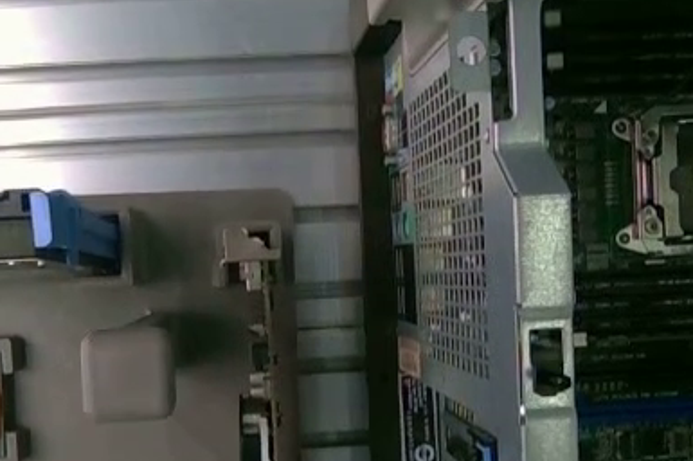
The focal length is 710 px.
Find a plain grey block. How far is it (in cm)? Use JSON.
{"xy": [128, 362], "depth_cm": 22.7}
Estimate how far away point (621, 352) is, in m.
0.36
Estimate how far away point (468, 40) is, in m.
0.22
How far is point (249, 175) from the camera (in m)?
0.37
